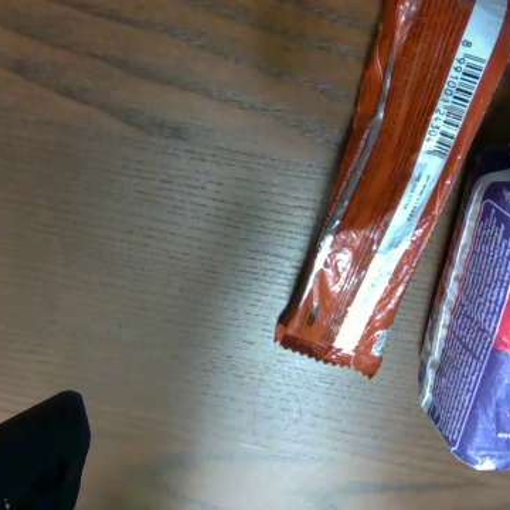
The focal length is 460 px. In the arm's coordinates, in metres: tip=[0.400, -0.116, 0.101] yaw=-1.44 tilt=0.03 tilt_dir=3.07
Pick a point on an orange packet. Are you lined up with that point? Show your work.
Orange packet: pixel (446, 40)
Going straight down, the gripper lands at: (306, 211)
Error right in the picture ≈ 0.041 m
Error up in the picture ≈ 0.068 m
Picture right, in the arm's axes = (cos(yaw), sin(yaw)) = (cos(-1.44), sin(-1.44)) = (0.130, -0.991)
Picture up, in the arm's axes = (-sin(yaw), cos(yaw)) = (0.991, 0.130)
Move = error right · picture right + error up · picture up = 0.041 · (0.130, -0.991) + 0.068 · (0.991, 0.130) = (0.073, -0.032) m
Target = tip + move = (0.400, -0.116) + (0.073, -0.032) = (0.473, -0.148) m
Distance to move = √(0.073² + (-0.032)²) = 0.080 m
Lined up (within 0.02 m)? 0.080 ≥ 0.02, so no
